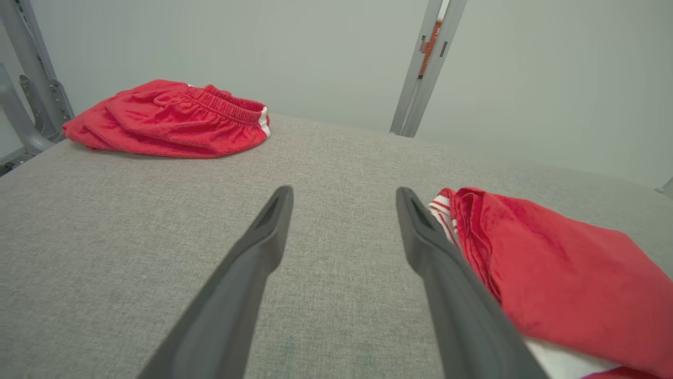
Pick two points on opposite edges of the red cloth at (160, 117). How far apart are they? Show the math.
Actual size ≈ 21.5 cm
Endpoints: (85, 111), (267, 127)
Size in the image = sqrt((267 - 85)^2 + (127 - 111)^2) = 183 px
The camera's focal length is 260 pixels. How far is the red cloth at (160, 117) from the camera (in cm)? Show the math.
Distance from the camera = focal length * actual size / size in the image = 260 * 21.5 / 183 = 30.5 cm
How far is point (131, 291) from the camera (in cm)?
16.5
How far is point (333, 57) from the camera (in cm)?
64.9
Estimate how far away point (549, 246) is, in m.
0.205
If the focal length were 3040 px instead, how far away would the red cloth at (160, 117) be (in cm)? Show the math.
Distance from the camera = focal length * actual size / size in the image = 3040 * 21.5 / 183 = 357.2 cm
